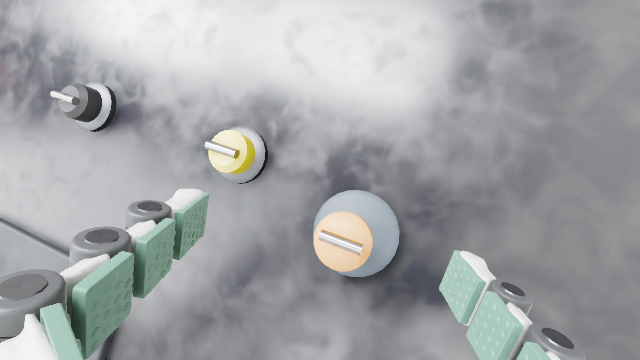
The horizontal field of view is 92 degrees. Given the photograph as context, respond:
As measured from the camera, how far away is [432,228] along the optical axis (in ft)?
0.78

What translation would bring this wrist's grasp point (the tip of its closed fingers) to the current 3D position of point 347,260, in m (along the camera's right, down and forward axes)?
(0.012, 0.018, 0.034)

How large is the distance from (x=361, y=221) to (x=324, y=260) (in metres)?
0.03

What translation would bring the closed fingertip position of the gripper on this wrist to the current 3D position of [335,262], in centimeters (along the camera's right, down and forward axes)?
(0.5, 2.0, 3.6)

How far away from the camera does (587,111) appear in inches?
8.58

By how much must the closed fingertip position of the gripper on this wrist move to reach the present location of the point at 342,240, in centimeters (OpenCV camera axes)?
(0.9, 0.6, 3.2)

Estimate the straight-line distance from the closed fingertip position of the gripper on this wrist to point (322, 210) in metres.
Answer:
0.10

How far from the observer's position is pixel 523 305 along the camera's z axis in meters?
0.11

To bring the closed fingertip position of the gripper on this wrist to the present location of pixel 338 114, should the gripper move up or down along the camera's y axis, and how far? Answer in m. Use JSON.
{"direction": "up", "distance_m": 0.085}

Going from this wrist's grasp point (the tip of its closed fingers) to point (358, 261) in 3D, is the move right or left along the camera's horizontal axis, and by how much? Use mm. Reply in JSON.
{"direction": "right", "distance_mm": 19}

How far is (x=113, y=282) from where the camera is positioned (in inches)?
3.26

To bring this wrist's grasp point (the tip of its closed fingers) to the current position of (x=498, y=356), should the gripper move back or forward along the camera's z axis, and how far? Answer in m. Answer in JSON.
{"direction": "back", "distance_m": 0.043}

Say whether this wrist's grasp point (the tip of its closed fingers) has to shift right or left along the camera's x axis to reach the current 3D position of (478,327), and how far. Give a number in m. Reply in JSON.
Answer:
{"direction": "right", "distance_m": 0.056}

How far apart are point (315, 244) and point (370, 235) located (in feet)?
0.11

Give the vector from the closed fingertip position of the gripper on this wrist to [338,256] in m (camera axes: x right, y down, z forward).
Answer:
(0.007, 0.016, 0.035)

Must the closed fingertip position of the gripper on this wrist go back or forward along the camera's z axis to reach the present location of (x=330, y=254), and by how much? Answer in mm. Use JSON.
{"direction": "forward", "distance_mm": 37}

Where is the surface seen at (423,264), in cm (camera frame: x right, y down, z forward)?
(7.9, 6.5, 23.6)

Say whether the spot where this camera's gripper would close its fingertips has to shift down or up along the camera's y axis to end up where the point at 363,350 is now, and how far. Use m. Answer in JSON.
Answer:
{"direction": "down", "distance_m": 0.104}

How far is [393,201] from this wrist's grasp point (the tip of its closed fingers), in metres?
0.11

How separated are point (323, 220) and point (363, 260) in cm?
3.4
